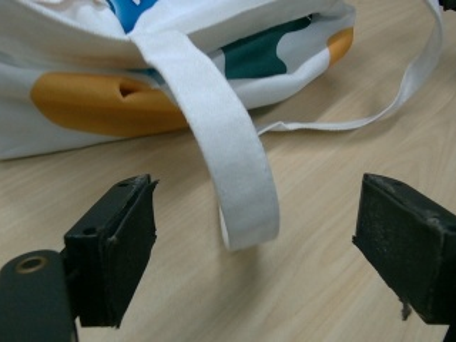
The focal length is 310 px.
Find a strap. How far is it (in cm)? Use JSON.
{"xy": [210, 103], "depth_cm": 11.7}
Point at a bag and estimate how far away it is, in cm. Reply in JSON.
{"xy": [63, 74], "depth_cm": 15.8}
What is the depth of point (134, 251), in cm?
8.1
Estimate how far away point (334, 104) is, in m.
0.28
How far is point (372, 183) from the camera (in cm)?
9.1
